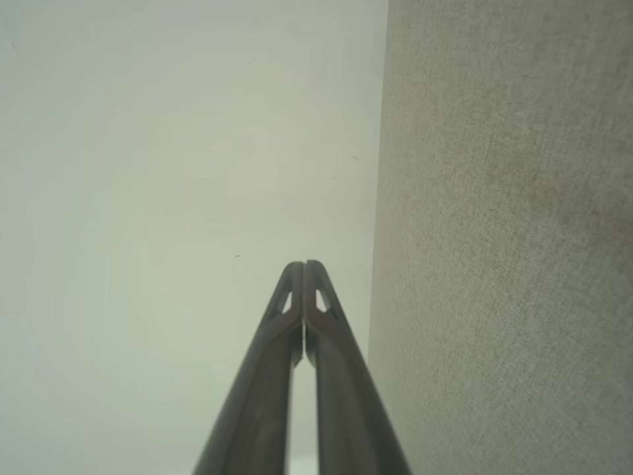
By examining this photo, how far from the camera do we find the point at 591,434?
4.86 inches

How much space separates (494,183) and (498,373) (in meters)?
0.109

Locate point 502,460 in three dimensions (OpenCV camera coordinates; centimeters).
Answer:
(10.8, 12.9, 17.4)

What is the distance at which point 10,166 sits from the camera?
1.375 feet

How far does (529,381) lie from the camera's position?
0.157m

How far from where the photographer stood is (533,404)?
0.505 ft

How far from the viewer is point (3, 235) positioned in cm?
44.4

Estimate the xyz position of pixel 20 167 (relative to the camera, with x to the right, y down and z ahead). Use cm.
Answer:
(-38.8, -9.3, 41.9)

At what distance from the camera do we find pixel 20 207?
1.417 ft

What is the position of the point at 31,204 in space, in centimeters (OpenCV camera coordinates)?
(-38.4, -4.5, 43.1)

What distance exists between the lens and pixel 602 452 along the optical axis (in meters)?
0.117

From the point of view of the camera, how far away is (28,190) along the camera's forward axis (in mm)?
427

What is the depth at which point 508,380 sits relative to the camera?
0.172 m
